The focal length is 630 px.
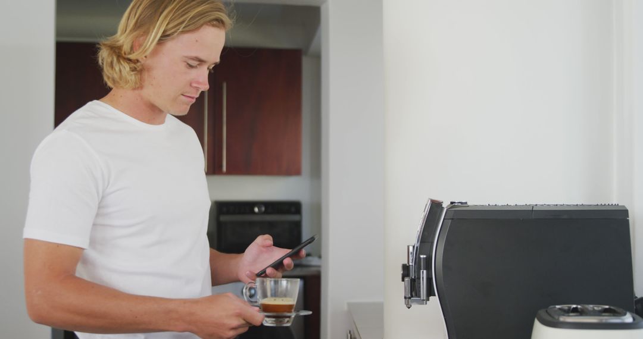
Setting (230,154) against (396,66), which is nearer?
(396,66)

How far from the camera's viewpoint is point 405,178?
4.71 feet

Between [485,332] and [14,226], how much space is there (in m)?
2.12

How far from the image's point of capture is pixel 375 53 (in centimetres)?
301

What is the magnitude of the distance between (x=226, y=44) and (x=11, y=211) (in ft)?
6.53

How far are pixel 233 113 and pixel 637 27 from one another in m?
3.08

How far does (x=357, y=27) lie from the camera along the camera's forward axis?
302cm

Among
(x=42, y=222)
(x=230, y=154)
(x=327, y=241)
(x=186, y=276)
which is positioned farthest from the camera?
(x=230, y=154)

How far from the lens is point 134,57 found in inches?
50.4

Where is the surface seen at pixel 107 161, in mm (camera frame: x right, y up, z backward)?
(-411, 15, -1202)

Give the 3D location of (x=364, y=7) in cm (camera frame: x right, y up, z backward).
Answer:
(21, 78, -303)

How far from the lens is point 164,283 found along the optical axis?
130cm

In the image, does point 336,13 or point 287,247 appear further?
point 287,247

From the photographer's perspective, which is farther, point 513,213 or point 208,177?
point 208,177

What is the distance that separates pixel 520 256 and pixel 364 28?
2.08 m

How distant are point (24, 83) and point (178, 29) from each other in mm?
1606

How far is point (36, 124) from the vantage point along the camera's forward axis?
2607mm

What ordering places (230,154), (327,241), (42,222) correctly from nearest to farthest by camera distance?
(42,222), (327,241), (230,154)

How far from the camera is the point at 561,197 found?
1409 millimetres

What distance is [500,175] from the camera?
4.66 ft

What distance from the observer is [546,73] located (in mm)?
1421

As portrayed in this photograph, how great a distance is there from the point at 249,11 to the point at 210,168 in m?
1.07

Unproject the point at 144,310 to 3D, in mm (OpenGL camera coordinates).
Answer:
(-316, -252, -1123)
